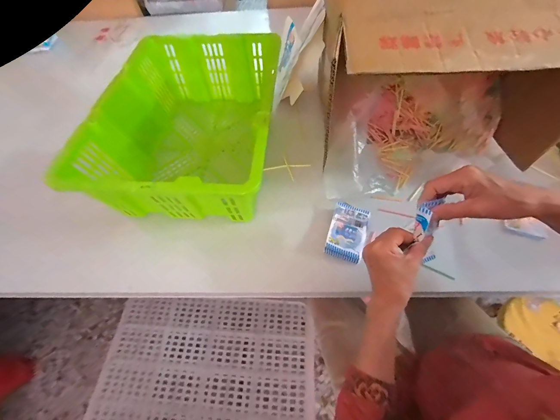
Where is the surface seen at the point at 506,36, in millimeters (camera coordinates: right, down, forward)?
(338, -259, 368)

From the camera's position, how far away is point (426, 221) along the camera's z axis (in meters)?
0.32

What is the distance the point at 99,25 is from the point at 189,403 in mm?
1394

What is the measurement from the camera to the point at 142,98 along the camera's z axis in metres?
0.59

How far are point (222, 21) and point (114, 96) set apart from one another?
2.661ft

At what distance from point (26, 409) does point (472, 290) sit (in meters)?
1.40

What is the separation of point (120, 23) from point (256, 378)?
1415 millimetres

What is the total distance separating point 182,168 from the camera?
604mm

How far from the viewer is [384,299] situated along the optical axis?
1.087 ft

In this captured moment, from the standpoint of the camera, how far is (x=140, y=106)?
0.58 meters

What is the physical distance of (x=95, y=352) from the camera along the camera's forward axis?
0.96 meters

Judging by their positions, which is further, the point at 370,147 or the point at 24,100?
the point at 24,100

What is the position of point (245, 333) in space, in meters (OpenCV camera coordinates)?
(-0.102, 0.364, 0.724)

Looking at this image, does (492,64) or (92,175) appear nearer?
(492,64)

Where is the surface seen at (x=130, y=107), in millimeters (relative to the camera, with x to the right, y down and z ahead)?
(-337, -231, 555)

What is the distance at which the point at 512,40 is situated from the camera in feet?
1.19

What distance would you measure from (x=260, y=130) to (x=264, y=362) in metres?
0.61

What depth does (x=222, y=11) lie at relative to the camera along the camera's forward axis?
41.72 inches

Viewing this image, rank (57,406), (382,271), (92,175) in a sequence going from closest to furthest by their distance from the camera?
(382,271)
(92,175)
(57,406)

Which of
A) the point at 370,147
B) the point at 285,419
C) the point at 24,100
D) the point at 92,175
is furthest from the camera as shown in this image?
the point at 24,100

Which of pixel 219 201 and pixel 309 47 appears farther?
pixel 309 47

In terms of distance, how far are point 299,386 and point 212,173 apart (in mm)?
591

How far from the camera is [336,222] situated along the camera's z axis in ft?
1.58
